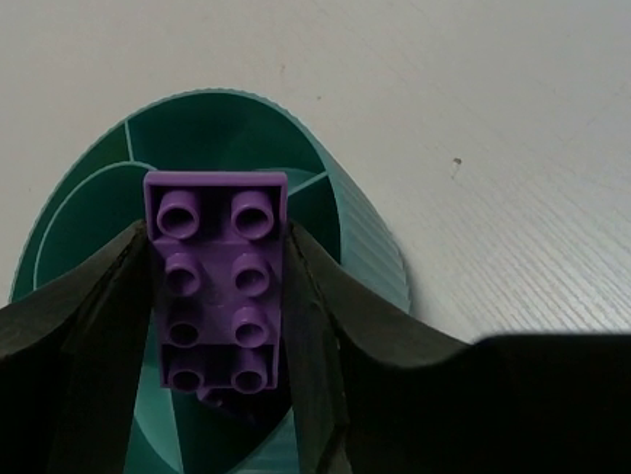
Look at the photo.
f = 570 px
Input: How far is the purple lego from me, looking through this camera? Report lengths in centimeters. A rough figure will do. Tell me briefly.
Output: Along the camera's viewing axis, the purple lego is 14 centimeters out.
